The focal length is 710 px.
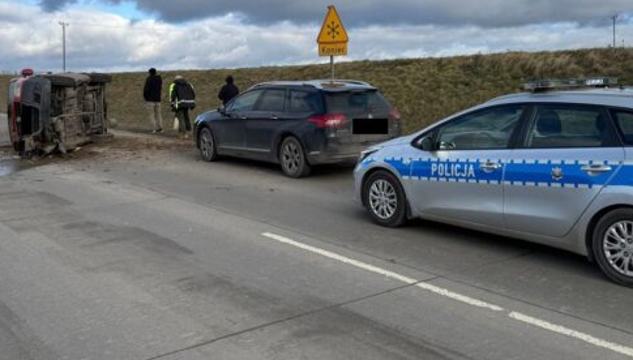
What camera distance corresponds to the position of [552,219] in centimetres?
629

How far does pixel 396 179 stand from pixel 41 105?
9918 millimetres

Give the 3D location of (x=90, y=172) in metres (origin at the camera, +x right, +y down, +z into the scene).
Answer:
(-4.16, -0.13, 13.02)

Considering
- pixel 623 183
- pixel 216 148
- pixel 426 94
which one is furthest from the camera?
pixel 426 94

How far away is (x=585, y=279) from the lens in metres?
6.00

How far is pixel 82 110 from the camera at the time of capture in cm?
1718

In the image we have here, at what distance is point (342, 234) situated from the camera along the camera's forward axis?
7812mm

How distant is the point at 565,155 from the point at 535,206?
54 cm

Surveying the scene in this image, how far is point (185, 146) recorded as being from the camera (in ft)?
55.3

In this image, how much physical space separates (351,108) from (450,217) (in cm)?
455

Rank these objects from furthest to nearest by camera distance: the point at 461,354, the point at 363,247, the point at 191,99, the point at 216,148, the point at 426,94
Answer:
the point at 426,94 → the point at 191,99 → the point at 216,148 → the point at 363,247 → the point at 461,354

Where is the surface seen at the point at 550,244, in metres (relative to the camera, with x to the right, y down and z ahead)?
(2.11, 0.59, 6.45)

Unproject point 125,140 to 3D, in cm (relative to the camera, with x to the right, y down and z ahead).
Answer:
(-497, -104, 1849)

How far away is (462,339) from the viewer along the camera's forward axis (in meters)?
4.70

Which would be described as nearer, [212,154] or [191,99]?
[212,154]

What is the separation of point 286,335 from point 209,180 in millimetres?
7292

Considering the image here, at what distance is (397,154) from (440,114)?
13.5 metres

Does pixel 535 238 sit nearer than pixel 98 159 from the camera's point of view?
Yes

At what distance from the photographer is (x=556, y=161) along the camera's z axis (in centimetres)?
626

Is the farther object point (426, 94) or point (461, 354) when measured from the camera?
point (426, 94)

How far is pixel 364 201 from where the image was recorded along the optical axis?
8332mm

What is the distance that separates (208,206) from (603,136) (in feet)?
17.1
